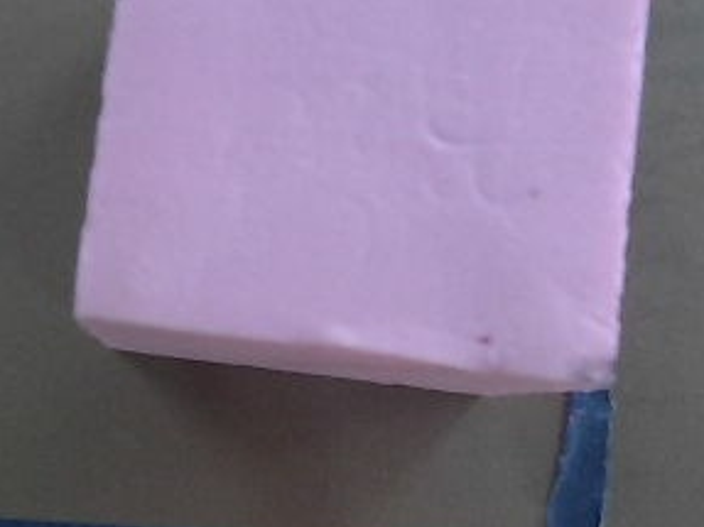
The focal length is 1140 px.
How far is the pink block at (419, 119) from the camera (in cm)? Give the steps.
Real size ≈ 6.1 cm
Edges: (106, 77), (634, 148)
Size in the image = sqrt((634 - 106)^2 + (148 - 77)^2) = 533 px
Distance from the camera = focal length * real size / size in the image = 1140 * 6.1 / 533 = 13.0 cm
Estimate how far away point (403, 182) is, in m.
0.130
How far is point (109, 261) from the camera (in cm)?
12.6
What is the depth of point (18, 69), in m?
0.186
